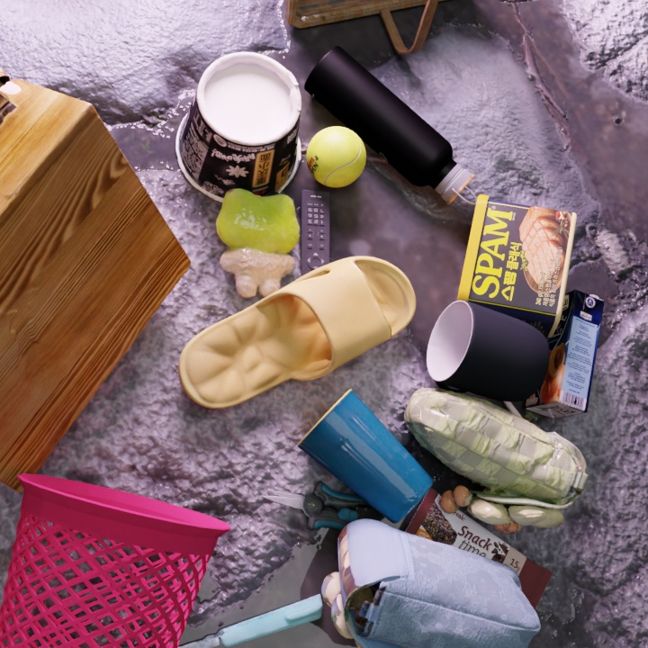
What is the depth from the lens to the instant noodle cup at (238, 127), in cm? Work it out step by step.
Edges: (221, 56), (221, 201)
Actual span across the view ≈ 15.1 cm
Apparent span = 201 - 56 = 145 px
Focal length ≈ 830 px
Distance = focal length × actual span / apparent span = 830 × 15.1 / 145 = 86.4 cm
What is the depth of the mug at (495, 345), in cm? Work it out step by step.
Edges: (430, 336), (546, 371)
Actual span across the view ≈ 12.4 cm
Apparent span = √((546 - 430)² + (371 - 336)²) = 121 px
Distance = focal length × actual span / apparent span = 830 × 12.4 / 121 = 85.1 cm
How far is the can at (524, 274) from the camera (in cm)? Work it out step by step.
Edges: (572, 213), (548, 337)
Actual span across the view ≈ 13.5 cm
Apparent span = √((572 - 548)² + (337 - 213)²) = 126 px
Distance = focal length × actual span / apparent span = 830 × 13.5 / 126 = 88.9 cm
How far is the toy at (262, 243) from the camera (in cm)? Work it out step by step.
Edges: (245, 189), (245, 298)
Actual span across the view ≈ 11.4 cm
Apparent span = 298 - 189 = 109 px
Distance = focal length × actual span / apparent span = 830 × 11.4 / 109 = 86.8 cm
